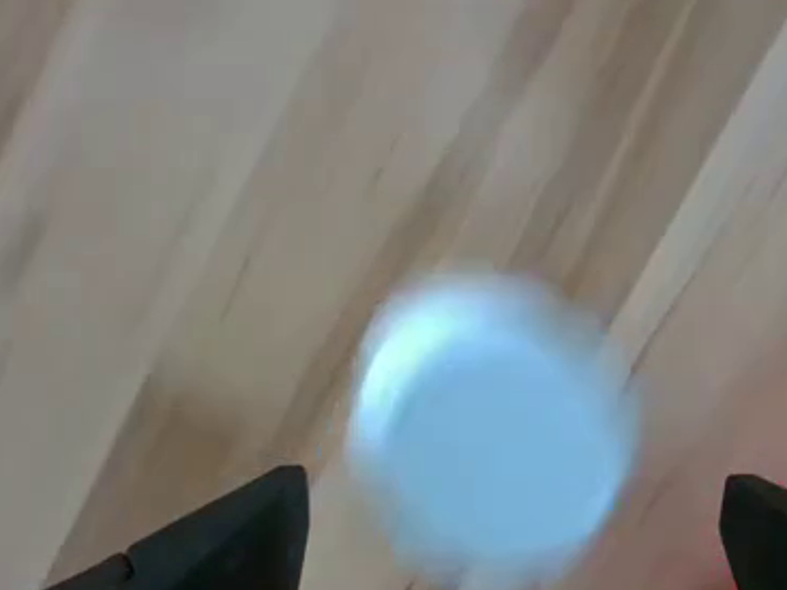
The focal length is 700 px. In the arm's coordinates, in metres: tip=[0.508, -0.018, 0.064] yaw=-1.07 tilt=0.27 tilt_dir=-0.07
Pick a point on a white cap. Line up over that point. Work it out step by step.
White cap: at (492, 449)
Where the gripper would land: (527, 510)
Offset right in the picture: about -0.008 m
Offset up in the picture: about 0.013 m
Picture right, in the arm's axes = (cos(yaw), sin(yaw)) = (cos(-1.07), sin(-1.07)) = (0.480, -0.877)
Picture up, in the arm's axes = (-sin(yaw), cos(yaw)) = (0.877, 0.480)
Move = offset right * picture right + offset up * picture up = -0.008 * (0.480, -0.877) + 0.013 * (0.877, 0.480) = (0.008, 0.013) m
Target = tip + move = (0.508, -0.018) + (0.008, 0.013) = (0.516, -0.005) m
Length of the move = sqrt(0.008^2 + 0.013^2) = 0.015 m
Lined up before moving (within 0.02 m)? 0.015 < 0.02, so yes
